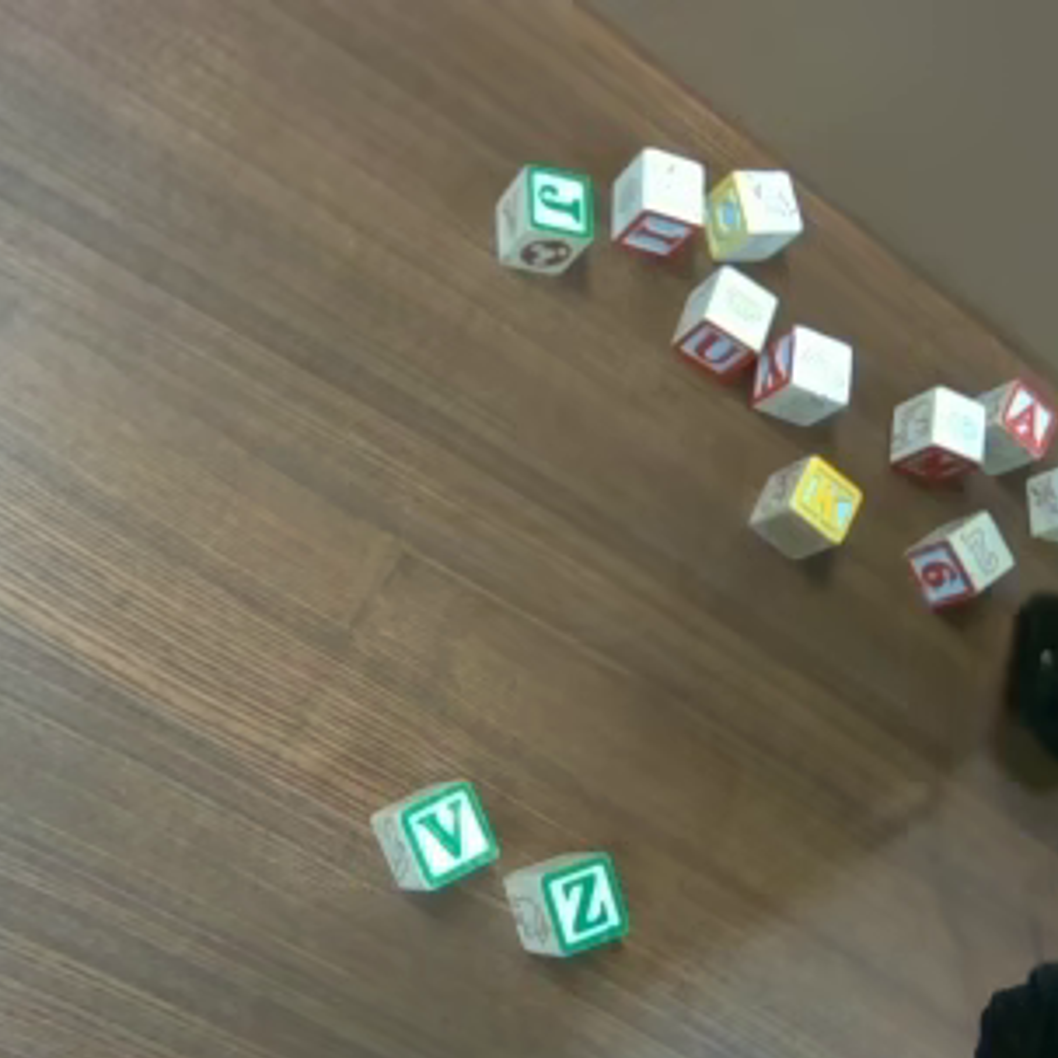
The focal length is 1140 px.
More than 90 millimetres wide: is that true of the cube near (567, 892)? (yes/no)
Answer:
no
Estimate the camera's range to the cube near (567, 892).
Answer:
405 millimetres
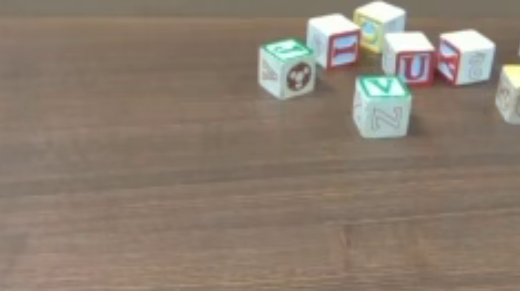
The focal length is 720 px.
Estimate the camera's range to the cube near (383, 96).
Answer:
461 millimetres
